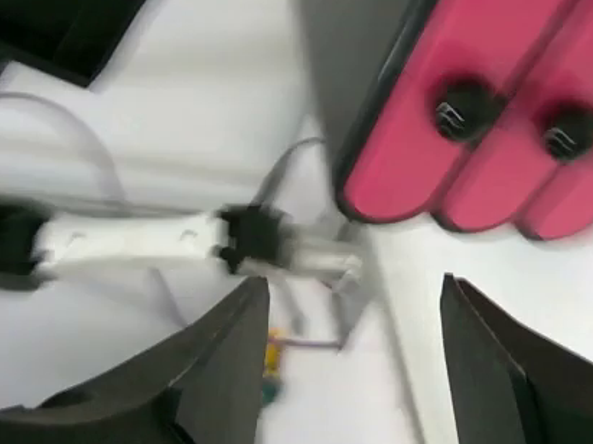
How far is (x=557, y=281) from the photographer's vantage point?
0.37 m

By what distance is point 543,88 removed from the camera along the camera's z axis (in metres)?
0.23

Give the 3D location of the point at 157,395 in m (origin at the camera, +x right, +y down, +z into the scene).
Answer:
(-0.018, 0.023, 0.077)

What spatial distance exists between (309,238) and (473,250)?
259 millimetres

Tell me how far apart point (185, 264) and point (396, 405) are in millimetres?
278

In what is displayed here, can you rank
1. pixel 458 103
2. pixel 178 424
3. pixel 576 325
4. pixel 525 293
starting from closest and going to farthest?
pixel 178 424
pixel 458 103
pixel 576 325
pixel 525 293

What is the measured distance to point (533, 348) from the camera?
0.299 feet

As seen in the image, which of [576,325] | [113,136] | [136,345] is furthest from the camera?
[136,345]

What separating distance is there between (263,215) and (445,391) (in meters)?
0.28

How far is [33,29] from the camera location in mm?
294

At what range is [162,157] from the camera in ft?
3.45

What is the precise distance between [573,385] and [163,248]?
598 millimetres

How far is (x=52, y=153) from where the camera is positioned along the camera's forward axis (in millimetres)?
1027

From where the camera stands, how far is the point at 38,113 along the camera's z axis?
96.2 centimetres

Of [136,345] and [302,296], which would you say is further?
[136,345]

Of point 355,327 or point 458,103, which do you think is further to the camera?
point 355,327

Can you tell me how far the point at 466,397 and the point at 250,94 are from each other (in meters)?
0.90

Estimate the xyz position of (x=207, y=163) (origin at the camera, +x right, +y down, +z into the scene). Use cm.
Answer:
(-16.2, -10.8, 107.1)

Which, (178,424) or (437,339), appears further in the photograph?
(437,339)

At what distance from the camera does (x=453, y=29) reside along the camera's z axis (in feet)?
0.69

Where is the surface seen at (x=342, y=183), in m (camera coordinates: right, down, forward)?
(0.023, -0.019, 0.277)

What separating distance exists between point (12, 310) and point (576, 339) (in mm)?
1151

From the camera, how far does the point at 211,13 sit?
84.5 cm
